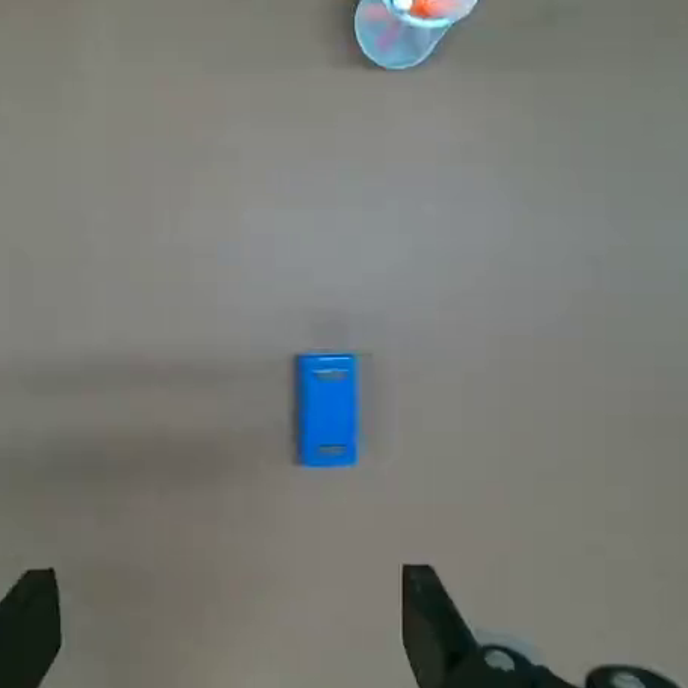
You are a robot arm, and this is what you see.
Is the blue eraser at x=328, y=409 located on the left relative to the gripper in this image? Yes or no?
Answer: No
